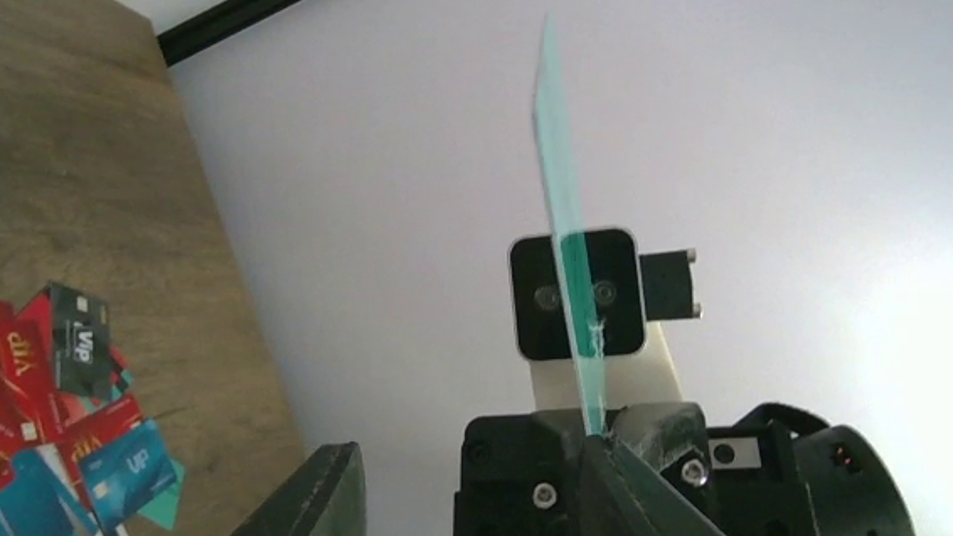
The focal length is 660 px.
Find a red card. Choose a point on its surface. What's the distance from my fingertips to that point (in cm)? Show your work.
Where the fingertips would meet: pixel (474, 480), depth ≈ 9.5 cm
Red card: pixel (22, 359), depth ≈ 43.1 cm
Forward = object depth − fingertip depth = 43.1 − 9.5 = 33.6 cm
Right of the fingertips ≈ -29.6 cm
Down from the fingertips ≈ 4.4 cm
Total distance = √(forward² + right² + down²) = √(33.6² + (-29.6)² + 4.4²) = 45.0 cm
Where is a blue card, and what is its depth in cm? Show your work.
Position in the image: (123, 474)
Opposite edges: (110, 444), (145, 503)
Span in the image = √((145 − 110)² + (503 − 444)²) = 69 px
Actual span ≈ 5.2 cm
Distance = focal length × actual span / span in the image = 660 × 5.2 / 69 = 49.7 cm
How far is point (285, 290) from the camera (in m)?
0.800
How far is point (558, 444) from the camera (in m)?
0.183
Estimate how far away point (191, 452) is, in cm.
55.4
